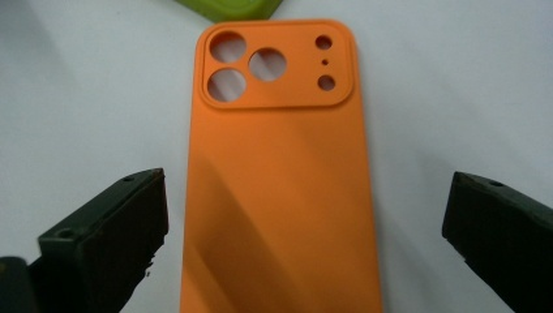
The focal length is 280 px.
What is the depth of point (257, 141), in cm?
11.7
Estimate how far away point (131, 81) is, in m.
0.14
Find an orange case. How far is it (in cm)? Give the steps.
Location: (281, 181)
Endpoints: (188, 166), (368, 166)
Size in the image = 368 - 188 = 180 px
Physical size ≈ 7.3 cm
Depth = focal length * physical size / size in the image = 280 * 7.3 / 180 = 11.4 cm
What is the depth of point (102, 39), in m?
0.15
